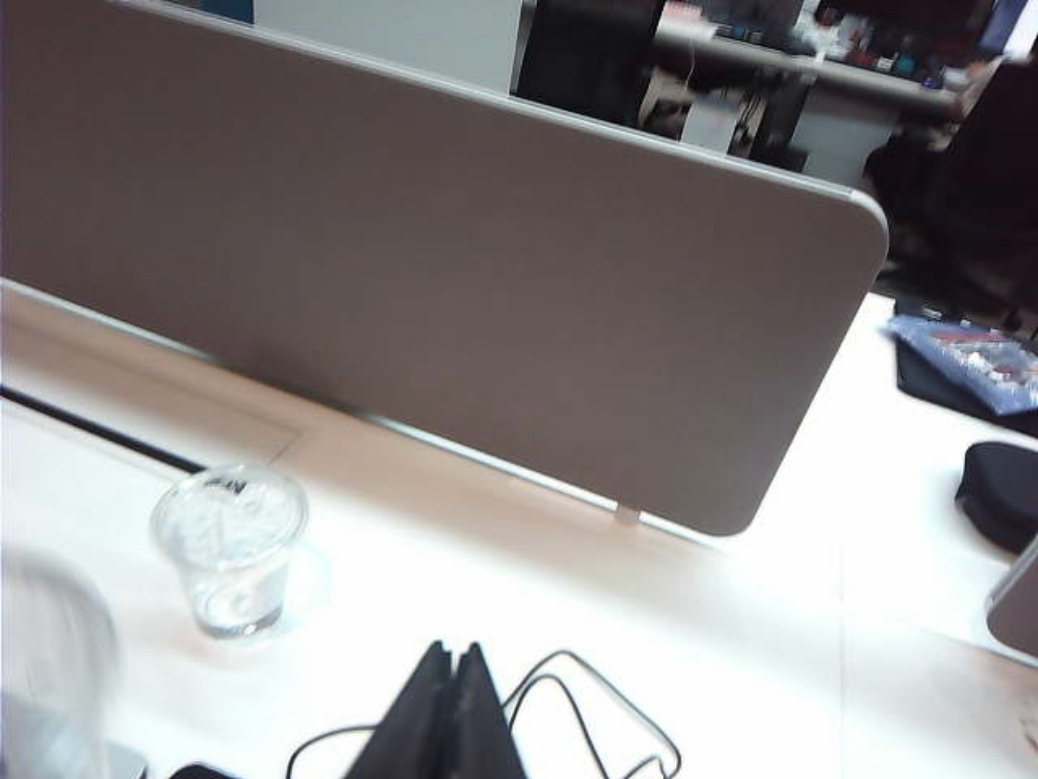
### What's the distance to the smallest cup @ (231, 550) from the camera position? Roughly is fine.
46cm

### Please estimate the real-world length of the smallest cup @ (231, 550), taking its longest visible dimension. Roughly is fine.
12cm

